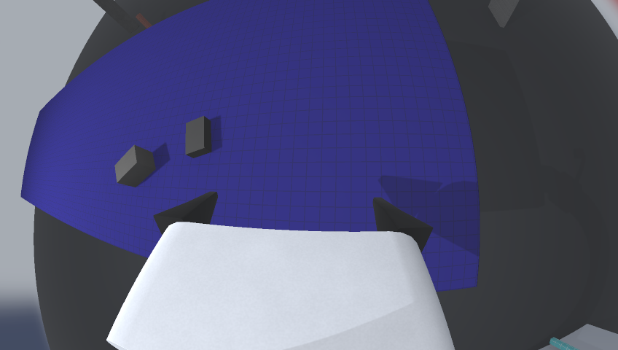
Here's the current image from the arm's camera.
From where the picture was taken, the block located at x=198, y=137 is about 26.3 cm away.
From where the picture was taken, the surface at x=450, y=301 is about 76.6 cm away.
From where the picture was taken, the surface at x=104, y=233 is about 29.3 cm away.
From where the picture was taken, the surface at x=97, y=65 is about 45.4 cm away.
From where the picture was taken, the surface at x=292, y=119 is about 26.1 cm away.
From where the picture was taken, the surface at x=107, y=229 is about 29.3 cm away.
